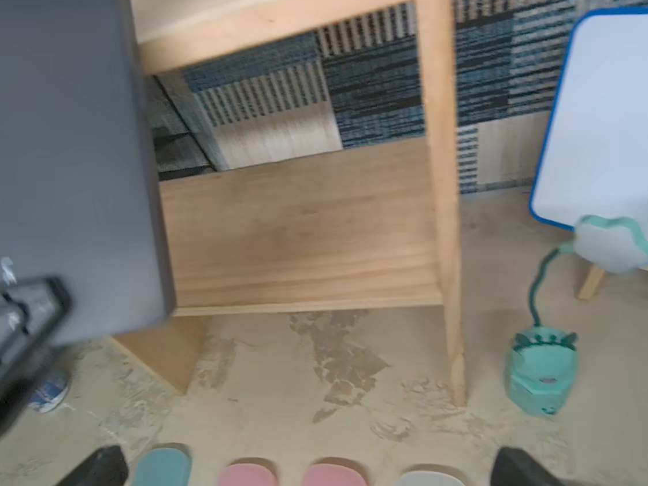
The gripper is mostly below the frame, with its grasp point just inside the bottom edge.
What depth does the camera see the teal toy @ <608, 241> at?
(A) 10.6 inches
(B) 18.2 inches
(A)
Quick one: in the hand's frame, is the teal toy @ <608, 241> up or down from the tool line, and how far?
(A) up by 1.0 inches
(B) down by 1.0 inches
(B)
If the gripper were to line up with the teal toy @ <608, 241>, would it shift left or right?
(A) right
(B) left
(A)
